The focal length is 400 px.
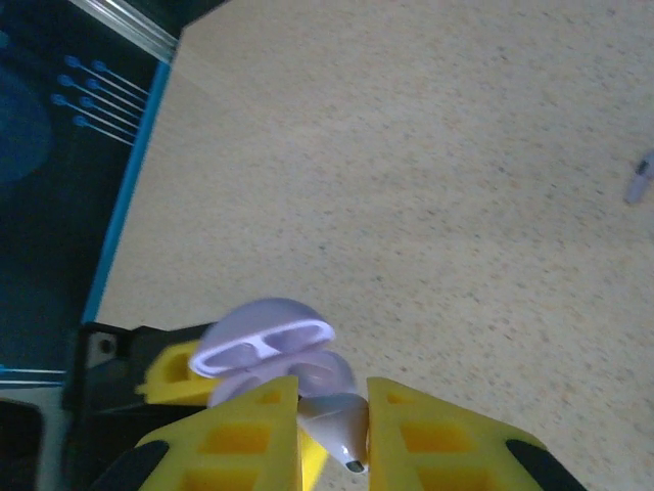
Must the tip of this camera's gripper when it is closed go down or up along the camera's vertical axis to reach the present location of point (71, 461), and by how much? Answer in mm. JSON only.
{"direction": "down", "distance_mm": 42}

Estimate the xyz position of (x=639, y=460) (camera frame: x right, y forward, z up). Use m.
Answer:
(0.158, 0.201, -0.107)

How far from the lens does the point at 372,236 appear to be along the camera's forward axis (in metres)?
0.345

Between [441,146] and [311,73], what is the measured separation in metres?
0.215

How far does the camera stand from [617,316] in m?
0.223

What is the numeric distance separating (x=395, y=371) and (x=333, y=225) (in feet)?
0.477

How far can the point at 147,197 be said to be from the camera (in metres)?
0.649

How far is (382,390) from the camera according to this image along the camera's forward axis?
0.082m

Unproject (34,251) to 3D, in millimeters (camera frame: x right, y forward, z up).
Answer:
(-486, 654, -2)

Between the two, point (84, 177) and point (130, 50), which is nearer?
point (84, 177)

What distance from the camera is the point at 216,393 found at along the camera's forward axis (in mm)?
134

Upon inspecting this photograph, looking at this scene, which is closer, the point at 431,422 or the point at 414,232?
the point at 431,422

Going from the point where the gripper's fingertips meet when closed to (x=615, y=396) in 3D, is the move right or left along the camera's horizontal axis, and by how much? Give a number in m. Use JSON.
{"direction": "right", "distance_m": 0.154}

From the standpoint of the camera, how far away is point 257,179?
18.63 inches

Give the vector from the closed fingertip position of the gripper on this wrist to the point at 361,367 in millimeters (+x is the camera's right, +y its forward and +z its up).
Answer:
(24, 223, -59)

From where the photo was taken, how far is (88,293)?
71.7 centimetres

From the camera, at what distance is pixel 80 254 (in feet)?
2.317

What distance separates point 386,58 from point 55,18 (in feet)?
2.045

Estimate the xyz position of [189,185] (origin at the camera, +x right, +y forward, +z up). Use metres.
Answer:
(-0.199, 0.572, 0.092)

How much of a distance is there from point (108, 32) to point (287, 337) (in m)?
0.841

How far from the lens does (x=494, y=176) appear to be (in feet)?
0.953

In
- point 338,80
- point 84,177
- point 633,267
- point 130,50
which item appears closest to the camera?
point 633,267

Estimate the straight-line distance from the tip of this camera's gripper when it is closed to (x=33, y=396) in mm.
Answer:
126

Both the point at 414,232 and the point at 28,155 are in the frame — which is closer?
the point at 414,232

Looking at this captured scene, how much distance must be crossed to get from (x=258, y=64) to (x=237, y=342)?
1.671 feet

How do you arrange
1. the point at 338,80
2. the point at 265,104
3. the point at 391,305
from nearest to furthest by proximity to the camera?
the point at 391,305, the point at 338,80, the point at 265,104
